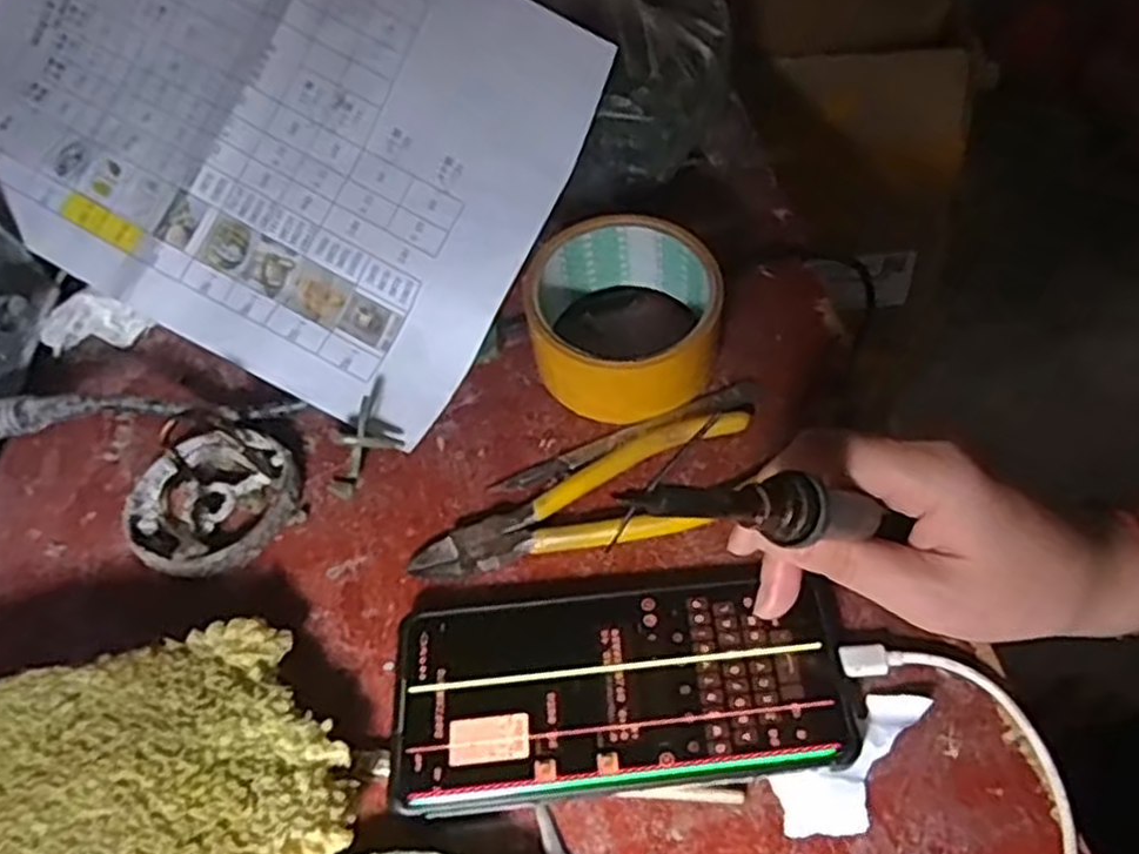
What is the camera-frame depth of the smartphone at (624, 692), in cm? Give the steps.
Edge pixels: (388, 749), (858, 686)
Real span parallel to the image plane ≈ 17.5 cm
Span in pixels = √((858 − 388)² + (749 − 686)²) = 474 px
Focal length ≈ 880 px
Depth = focal length × real span ÷ span in pixels = 880 × 17.5 ÷ 474 = 32.5 cm
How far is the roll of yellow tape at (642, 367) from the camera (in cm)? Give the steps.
Edge pixels: (623, 214), (623, 426)
Real span parallel to the image plane ≈ 9.9 cm
Span in pixels = 426 − 214 = 212 px
Depth = focal length × real span ÷ span in pixels = 880 × 9.9 ÷ 212 = 41.1 cm
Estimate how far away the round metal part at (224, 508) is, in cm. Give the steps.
Edge pixels: (124, 506), (303, 506)
Real span parallel to the image plane ≈ 7.6 cm
Span in pixels = 303 − 124 = 179 px
Depth = focal length × real span ÷ span in pixels = 880 × 7.6 ÷ 179 = 37.4 cm
